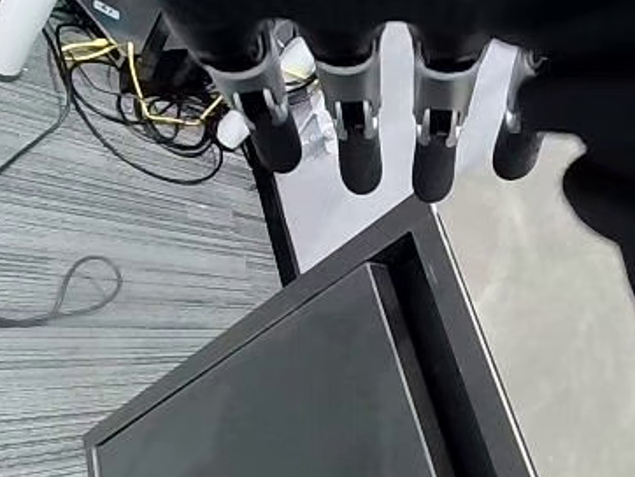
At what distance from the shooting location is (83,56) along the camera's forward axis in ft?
3.221

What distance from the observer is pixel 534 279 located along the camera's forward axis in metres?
0.235

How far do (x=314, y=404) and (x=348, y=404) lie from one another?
0.027 metres

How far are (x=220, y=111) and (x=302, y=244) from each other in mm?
289

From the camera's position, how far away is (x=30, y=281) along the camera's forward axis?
76.5 cm

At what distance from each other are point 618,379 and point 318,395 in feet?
0.553

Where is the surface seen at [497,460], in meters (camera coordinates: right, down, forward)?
(0.078, 0.098, 0.228)

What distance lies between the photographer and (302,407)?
32.3 centimetres

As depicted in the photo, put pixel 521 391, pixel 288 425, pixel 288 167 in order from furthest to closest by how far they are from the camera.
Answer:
pixel 288 425
pixel 521 391
pixel 288 167

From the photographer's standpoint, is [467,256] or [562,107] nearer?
[562,107]

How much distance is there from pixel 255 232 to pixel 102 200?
9.95 inches

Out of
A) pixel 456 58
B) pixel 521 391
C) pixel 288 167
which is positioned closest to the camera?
pixel 456 58

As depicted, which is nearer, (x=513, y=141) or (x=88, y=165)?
(x=513, y=141)

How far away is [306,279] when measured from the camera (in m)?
0.345

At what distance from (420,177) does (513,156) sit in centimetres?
3.2

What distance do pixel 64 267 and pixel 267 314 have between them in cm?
52.5

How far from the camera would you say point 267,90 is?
145mm

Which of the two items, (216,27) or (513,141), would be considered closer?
(216,27)

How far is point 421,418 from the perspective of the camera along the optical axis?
26.2 cm

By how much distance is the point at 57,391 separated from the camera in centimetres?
71.1

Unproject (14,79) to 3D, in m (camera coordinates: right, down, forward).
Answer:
(-0.425, -0.224, 0.895)

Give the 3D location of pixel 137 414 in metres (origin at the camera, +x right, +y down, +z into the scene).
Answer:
(-0.141, 0.141, 0.460)

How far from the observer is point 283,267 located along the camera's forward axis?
3.320 ft
